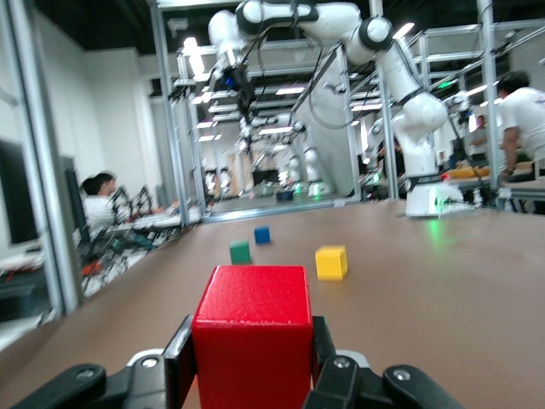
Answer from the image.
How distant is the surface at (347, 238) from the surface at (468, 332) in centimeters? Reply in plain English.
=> My estimate is 61.1 cm.
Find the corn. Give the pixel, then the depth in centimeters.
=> I don't see the corn anywhere in the frame.
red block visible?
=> Yes
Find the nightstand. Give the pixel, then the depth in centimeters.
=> I can't tell, because I don't see any nightstand.
